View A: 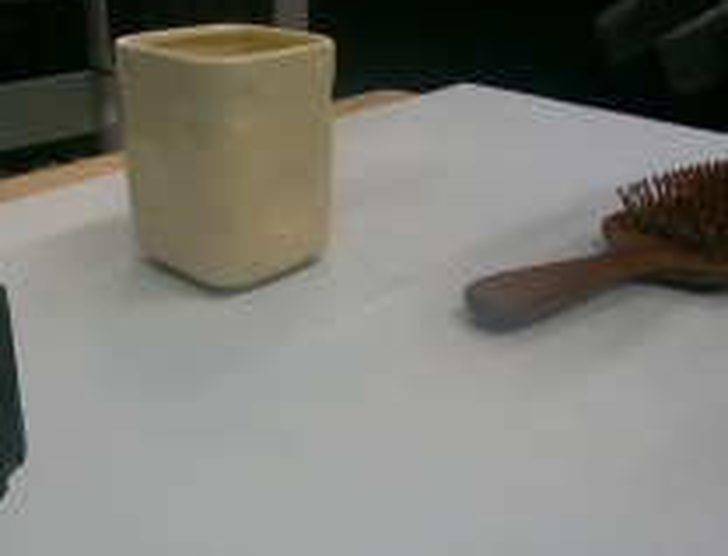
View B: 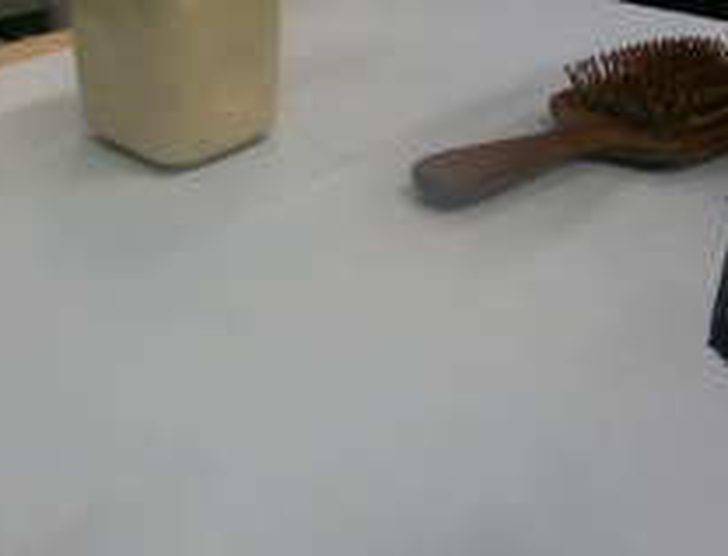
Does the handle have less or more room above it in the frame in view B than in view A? less
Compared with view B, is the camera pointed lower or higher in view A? higher
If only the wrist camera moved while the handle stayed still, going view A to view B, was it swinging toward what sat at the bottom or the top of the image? the bottom
